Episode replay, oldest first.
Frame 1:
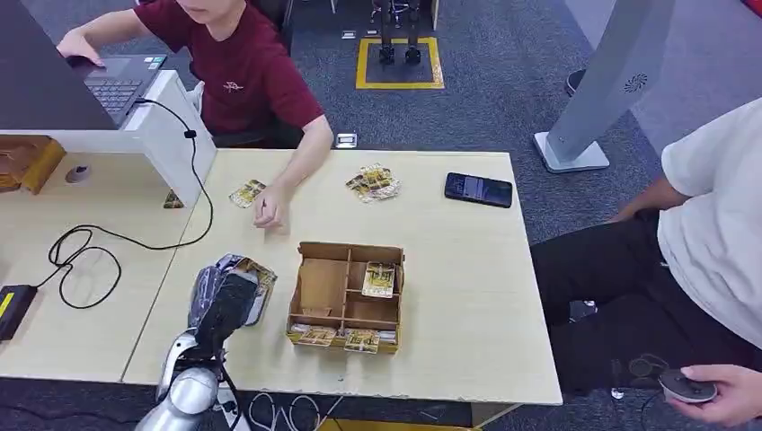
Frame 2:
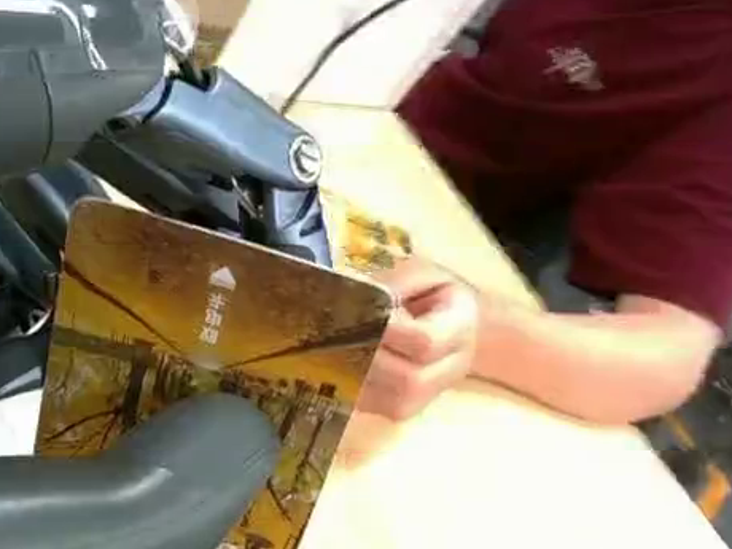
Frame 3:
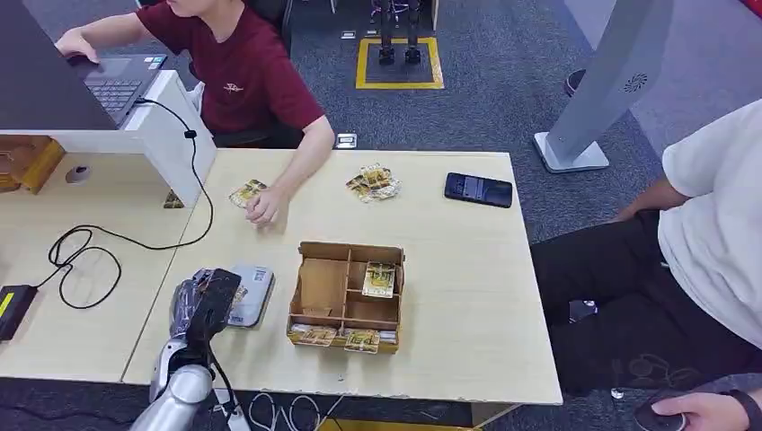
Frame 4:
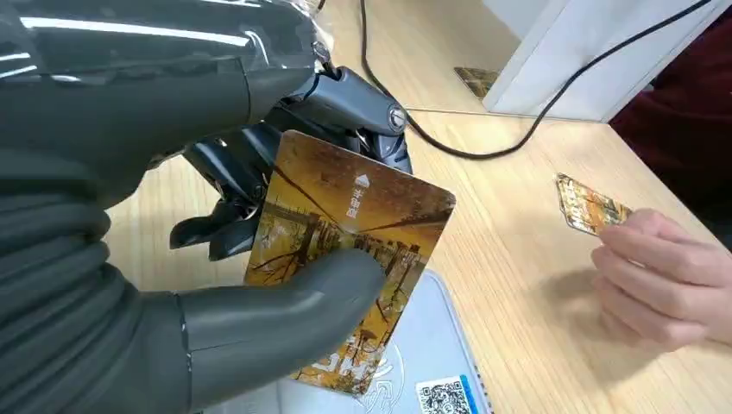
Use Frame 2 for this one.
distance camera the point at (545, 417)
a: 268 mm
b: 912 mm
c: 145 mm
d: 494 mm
d
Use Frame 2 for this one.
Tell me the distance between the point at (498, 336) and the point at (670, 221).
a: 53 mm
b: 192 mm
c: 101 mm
b
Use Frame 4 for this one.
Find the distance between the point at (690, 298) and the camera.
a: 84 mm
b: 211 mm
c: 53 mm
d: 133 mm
b
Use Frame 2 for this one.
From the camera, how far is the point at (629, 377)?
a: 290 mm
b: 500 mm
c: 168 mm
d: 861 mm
b
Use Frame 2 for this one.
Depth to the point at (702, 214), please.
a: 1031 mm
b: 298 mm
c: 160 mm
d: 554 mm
d
